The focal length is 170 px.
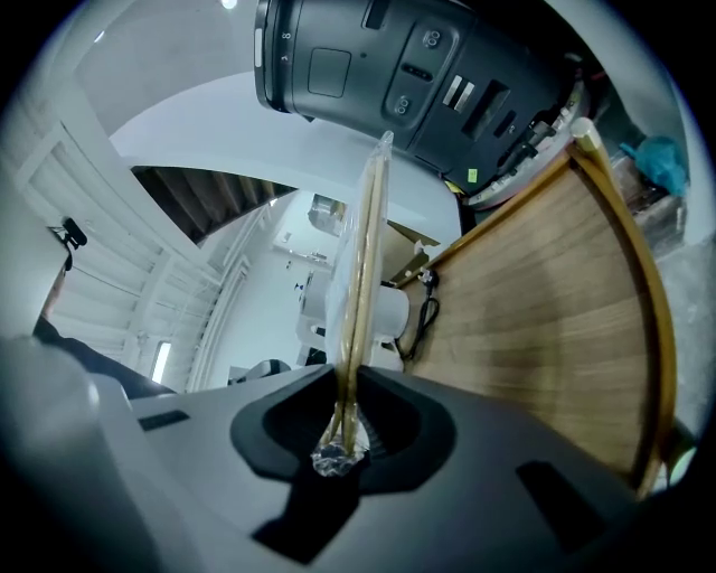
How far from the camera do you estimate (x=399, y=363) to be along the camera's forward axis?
34.6 centimetres

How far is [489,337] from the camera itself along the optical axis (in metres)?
0.172

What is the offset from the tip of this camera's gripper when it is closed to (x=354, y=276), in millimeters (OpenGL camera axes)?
(9, 59, 1)

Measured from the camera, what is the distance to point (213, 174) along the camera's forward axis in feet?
4.501

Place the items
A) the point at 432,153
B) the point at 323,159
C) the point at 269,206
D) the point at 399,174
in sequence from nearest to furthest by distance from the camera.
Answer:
the point at 432,153
the point at 323,159
the point at 399,174
the point at 269,206

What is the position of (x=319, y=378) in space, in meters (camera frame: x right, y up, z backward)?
(-0.017, -0.051, -0.087)

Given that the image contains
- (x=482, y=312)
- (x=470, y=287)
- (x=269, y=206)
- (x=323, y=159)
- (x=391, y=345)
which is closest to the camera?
(x=482, y=312)

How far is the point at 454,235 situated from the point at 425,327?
55.8cm

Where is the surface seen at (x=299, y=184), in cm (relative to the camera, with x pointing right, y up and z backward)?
(-20.7, 42.1, -61.8)

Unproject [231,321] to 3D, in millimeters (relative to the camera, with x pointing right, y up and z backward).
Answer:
(-2320, -685, -2887)

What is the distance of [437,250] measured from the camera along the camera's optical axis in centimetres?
61.4

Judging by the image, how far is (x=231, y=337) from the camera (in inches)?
110.15

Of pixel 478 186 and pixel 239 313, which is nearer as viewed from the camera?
pixel 478 186

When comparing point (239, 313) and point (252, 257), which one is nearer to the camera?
point (239, 313)

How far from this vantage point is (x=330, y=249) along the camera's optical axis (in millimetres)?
3579

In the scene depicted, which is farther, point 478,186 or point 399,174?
point 399,174

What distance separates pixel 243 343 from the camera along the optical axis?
9.180 ft

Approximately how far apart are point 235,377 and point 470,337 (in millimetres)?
382

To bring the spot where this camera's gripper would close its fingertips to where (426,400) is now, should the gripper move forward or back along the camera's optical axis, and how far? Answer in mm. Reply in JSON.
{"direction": "back", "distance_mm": 46}

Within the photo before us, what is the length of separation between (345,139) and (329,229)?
1180mm

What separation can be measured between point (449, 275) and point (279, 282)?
3.386 metres

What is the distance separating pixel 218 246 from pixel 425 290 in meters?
3.079

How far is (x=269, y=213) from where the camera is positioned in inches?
135.44

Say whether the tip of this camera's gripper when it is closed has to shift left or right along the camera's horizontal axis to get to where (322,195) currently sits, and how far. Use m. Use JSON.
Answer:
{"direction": "left", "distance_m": 0.106}

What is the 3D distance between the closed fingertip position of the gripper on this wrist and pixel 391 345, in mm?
321

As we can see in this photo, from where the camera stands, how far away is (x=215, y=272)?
2.397 meters

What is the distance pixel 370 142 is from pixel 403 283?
794 millimetres
